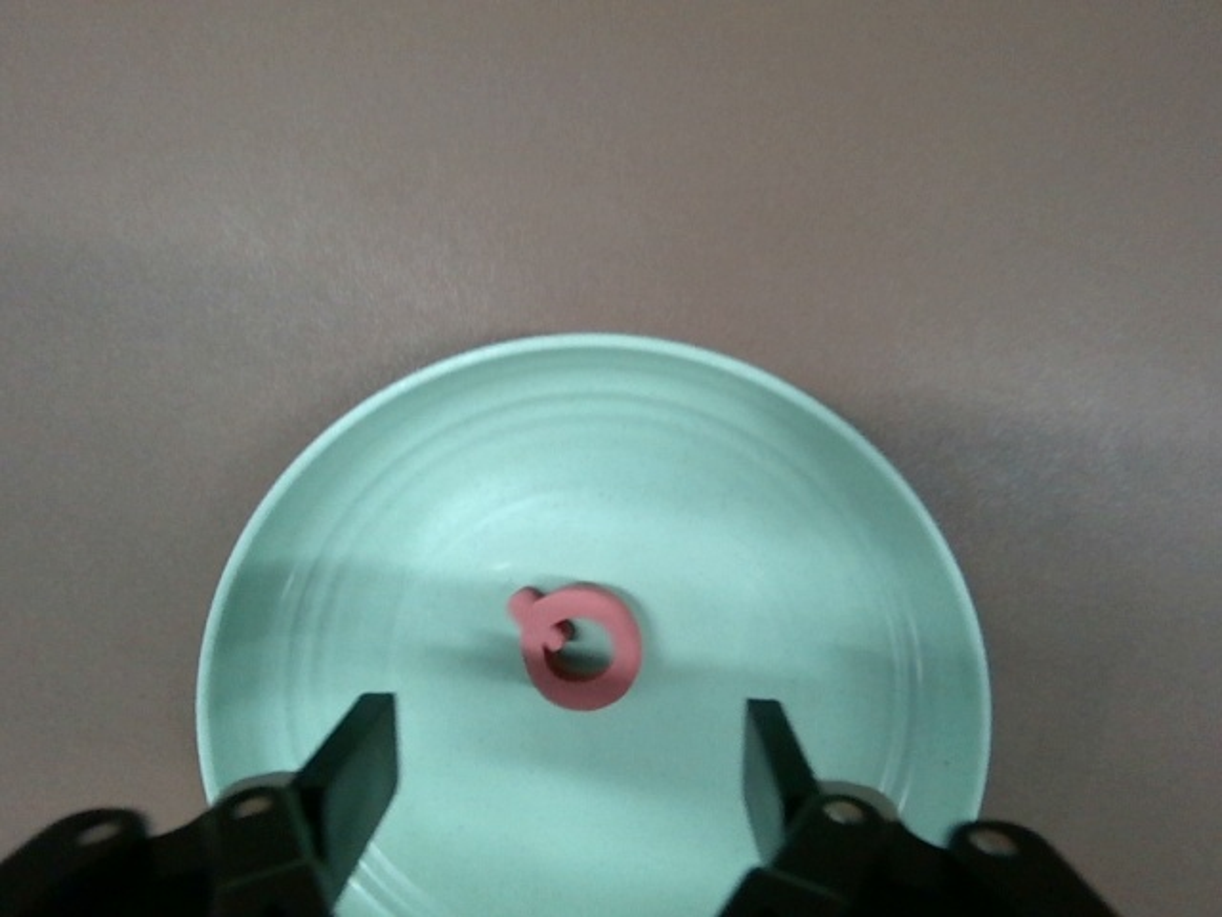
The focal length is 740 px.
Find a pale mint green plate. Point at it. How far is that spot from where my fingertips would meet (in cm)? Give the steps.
Where the fingertips would meet: at (570, 746), depth ≈ 16.4 cm
Pale mint green plate: at (663, 472), depth ≈ 19.7 cm
Ahead = object depth - fingertip depth = 19.7 - 16.4 = 3.3 cm
Right of the fingertips ≈ 2.3 cm
Down from the fingertips ≈ -6.1 cm
Total distance = √(ahead² + right² + down²) = √(3.3² + 2.3² + (-6.1)²) = 7.3 cm
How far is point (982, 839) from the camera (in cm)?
10.2
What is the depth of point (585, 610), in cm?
19.9
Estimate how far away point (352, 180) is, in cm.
19.7
